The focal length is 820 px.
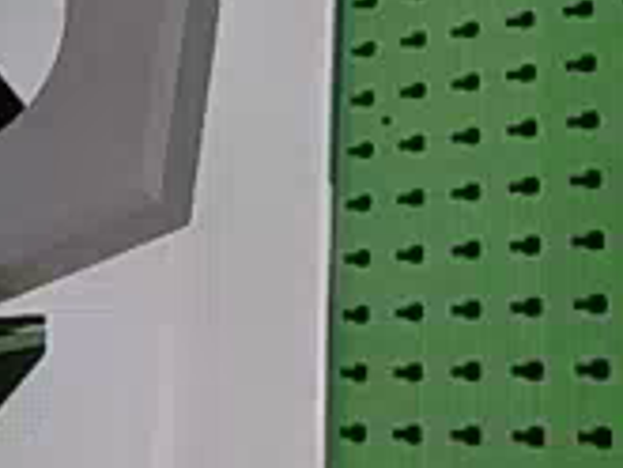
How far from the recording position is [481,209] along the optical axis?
1.952 ft

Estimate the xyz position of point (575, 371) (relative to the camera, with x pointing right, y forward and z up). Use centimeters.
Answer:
(17.8, 53.5, -9.3)

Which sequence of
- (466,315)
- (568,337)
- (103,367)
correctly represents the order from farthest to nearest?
(466,315), (568,337), (103,367)

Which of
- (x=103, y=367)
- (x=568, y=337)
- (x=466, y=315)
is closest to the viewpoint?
(x=103, y=367)

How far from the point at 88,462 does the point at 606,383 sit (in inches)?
12.72

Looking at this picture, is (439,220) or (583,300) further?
(439,220)

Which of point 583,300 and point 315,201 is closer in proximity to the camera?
point 583,300

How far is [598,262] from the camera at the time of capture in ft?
1.783

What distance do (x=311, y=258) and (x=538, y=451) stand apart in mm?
216

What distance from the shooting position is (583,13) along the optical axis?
1.968 feet

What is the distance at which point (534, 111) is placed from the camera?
1.939ft

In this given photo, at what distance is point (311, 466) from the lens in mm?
592

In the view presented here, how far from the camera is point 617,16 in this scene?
576mm

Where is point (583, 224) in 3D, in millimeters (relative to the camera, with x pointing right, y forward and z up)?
(190, 554, 7)

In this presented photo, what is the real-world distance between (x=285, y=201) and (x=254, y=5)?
14.2cm

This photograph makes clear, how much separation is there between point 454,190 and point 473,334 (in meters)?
0.110

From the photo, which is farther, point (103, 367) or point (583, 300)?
point (583, 300)

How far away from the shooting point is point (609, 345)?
1.732 ft

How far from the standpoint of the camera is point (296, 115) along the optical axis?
2.062 feet

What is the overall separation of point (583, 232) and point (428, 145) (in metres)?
0.140

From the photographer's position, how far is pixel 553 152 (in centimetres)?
57.7

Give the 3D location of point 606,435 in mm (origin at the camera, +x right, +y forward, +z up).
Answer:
(195, 524, -134)
